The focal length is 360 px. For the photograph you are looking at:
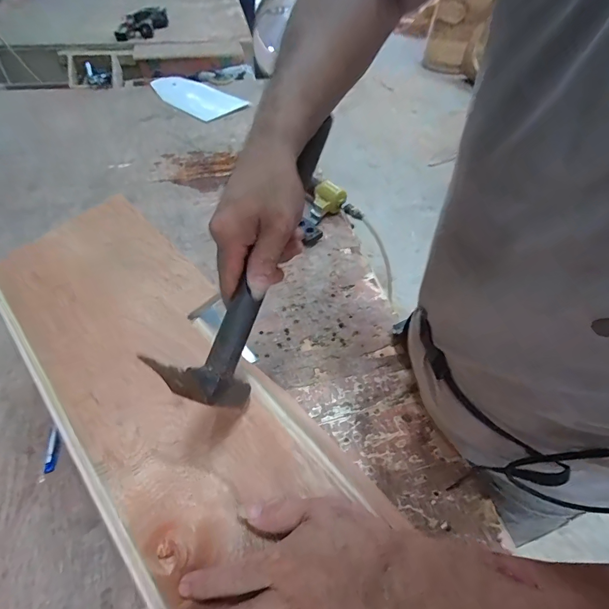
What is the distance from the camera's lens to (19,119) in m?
1.05

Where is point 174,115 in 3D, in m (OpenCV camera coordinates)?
(-0.409, -0.587, 1.141)

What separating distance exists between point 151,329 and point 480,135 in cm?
37.0

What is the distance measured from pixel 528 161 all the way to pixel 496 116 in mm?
37

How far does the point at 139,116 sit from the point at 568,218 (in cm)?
128.3

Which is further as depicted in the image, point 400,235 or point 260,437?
point 400,235

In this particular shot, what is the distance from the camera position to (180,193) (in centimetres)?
89.0

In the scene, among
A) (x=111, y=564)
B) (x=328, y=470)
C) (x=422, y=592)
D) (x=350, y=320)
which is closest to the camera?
(x=422, y=592)

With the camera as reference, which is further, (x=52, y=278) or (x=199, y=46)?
(x=199, y=46)

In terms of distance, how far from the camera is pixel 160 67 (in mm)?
1495

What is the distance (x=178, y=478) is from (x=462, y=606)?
0.772 ft

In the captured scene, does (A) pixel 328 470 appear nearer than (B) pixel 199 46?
Yes

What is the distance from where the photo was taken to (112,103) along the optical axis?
47.72 inches

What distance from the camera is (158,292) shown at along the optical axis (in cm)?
44.6

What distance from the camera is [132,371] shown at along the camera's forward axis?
1.274ft

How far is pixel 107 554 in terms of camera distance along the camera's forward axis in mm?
413

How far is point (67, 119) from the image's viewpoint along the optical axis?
3.537ft

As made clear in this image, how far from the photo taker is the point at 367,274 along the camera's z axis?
0.74m

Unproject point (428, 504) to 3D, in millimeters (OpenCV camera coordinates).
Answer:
(160, 262, 467)

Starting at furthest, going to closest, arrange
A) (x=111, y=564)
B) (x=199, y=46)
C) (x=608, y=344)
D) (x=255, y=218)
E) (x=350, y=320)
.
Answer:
(x=199, y=46) > (x=350, y=320) > (x=111, y=564) > (x=255, y=218) > (x=608, y=344)

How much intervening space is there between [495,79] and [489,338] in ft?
0.56

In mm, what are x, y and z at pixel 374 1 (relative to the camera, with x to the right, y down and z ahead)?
(59, -257, 318)

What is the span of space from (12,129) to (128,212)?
820 millimetres
